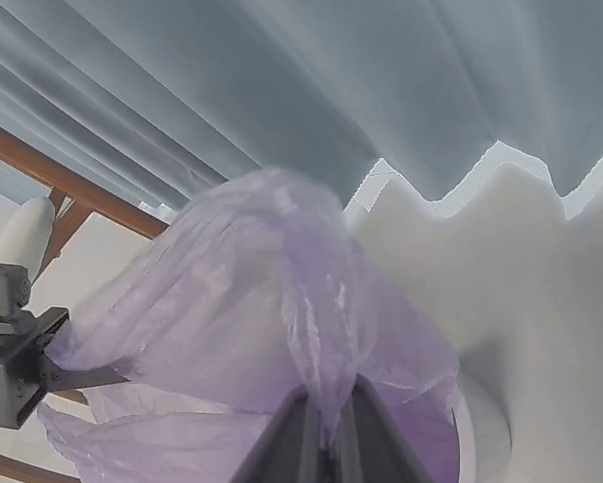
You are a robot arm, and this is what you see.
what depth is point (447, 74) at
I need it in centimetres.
around 38.3 centimetres
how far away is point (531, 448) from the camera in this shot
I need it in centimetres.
around 34.6 centimetres
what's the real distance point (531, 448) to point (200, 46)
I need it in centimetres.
around 58.7 centimetres
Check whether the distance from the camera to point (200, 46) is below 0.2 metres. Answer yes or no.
no
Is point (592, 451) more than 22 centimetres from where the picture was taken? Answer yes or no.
yes
